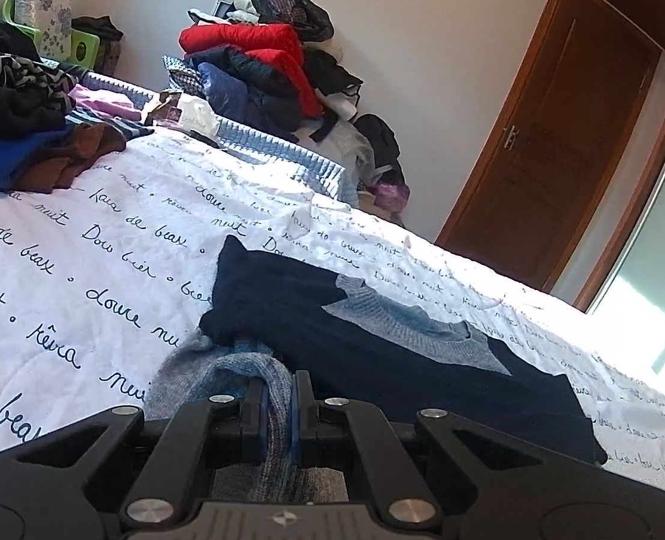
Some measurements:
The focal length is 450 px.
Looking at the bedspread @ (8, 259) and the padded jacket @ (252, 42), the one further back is the padded jacket.
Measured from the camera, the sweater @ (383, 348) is 0.40 m away.
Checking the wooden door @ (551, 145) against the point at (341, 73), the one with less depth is the point at (341, 73).
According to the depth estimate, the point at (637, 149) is 2.34 m from the camera.
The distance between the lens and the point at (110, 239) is 0.37 m.
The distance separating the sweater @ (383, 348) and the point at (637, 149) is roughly 2.88 m.
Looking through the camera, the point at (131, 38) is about 2.31 m away.
